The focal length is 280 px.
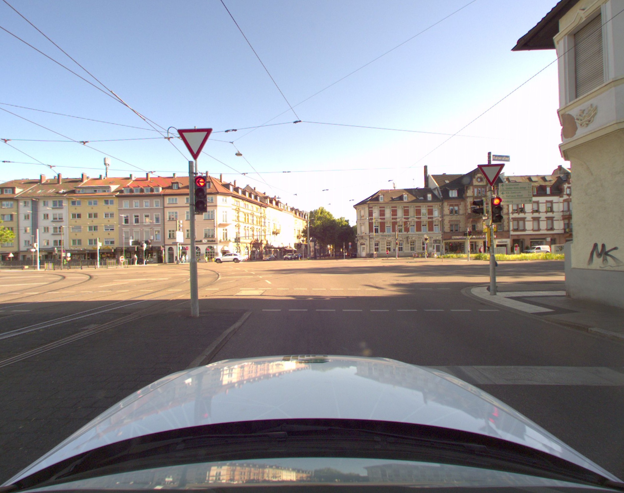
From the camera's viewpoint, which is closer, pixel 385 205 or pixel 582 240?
pixel 582 240

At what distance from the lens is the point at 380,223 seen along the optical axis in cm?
5813

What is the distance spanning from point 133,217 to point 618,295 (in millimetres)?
67963

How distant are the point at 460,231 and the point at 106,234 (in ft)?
243

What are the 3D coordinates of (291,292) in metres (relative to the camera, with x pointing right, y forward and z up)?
(-0.76, 9.82, -1.61)

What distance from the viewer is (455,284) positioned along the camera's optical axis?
1201 cm

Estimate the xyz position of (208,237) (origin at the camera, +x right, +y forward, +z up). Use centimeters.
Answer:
(-2179, 5739, 191)

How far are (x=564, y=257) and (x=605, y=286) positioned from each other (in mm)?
1243

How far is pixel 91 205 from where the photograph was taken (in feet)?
186

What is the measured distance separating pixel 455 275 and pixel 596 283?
326 inches

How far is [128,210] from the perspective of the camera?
56977 millimetres

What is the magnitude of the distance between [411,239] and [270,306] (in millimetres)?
55363

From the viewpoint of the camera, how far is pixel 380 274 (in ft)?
54.4

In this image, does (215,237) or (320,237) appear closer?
(215,237)

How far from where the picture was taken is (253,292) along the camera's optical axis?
31.3 ft

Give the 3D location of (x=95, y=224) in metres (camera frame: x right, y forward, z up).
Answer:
(-45.65, 56.78, 4.53)

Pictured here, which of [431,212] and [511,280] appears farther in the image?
[431,212]

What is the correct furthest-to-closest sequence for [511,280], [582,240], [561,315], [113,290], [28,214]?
[28,214], [511,280], [113,290], [582,240], [561,315]

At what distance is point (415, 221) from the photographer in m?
58.4

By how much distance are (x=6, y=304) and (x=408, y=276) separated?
53.3 ft

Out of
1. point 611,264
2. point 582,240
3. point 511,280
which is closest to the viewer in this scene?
point 611,264

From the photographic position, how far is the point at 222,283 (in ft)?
42.0

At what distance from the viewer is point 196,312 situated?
6206 millimetres
